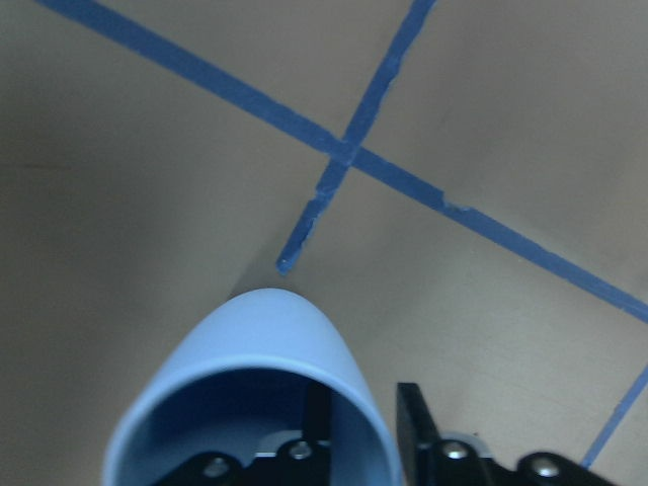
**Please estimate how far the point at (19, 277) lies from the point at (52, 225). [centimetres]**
about 2.7 centimetres

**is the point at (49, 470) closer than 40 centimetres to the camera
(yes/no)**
yes

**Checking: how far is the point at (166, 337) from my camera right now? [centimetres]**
about 21.7 centimetres

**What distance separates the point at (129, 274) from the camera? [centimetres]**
about 20.5 centimetres

